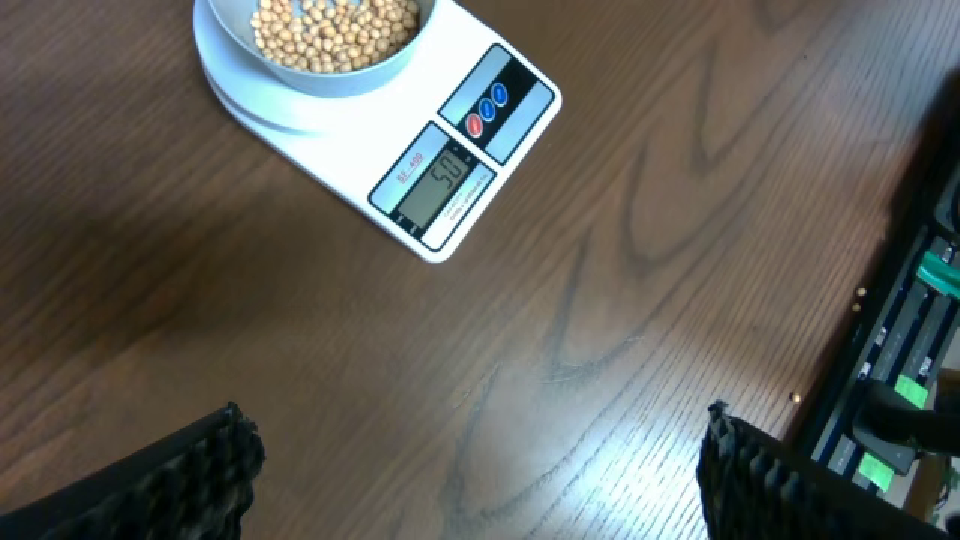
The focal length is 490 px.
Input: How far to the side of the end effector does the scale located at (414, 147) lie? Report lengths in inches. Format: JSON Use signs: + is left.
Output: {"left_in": 1.7}
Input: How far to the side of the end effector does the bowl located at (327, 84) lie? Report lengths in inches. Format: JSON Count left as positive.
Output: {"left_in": 3.2}
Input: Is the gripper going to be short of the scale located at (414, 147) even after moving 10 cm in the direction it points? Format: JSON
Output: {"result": true}
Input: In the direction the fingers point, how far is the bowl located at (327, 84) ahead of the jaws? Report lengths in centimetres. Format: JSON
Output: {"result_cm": 20.4}
